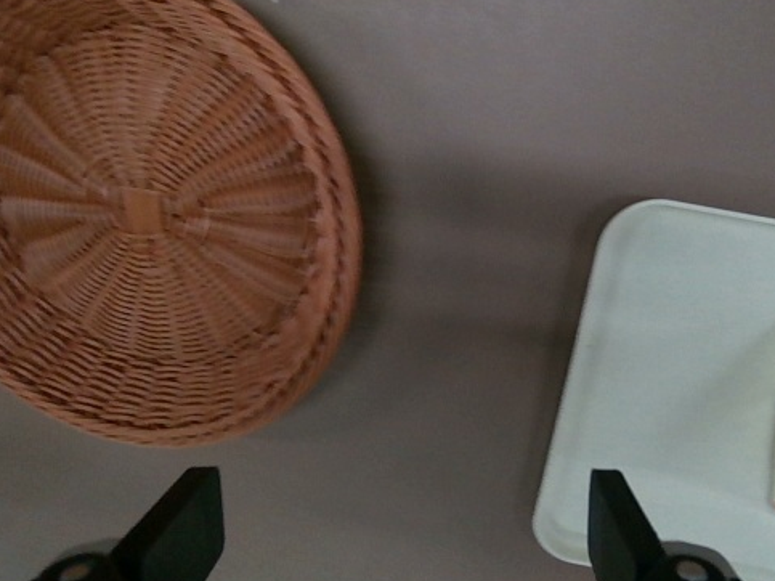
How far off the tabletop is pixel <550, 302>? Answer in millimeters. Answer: 0
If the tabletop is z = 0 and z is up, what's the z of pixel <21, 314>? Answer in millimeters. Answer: 26
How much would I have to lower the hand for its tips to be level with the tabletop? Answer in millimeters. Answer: 238
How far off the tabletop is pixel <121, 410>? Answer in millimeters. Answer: 42
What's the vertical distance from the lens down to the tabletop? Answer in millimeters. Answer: 375
